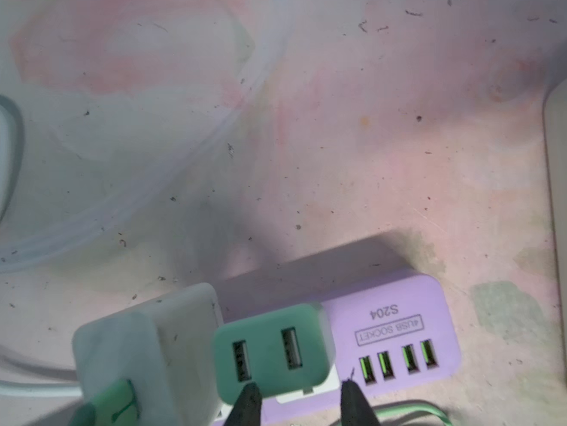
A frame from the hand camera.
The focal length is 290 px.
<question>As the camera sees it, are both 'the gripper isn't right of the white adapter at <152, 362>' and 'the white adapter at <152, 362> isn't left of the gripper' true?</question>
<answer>no</answer>
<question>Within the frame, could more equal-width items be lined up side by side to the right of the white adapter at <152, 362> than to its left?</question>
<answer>yes</answer>
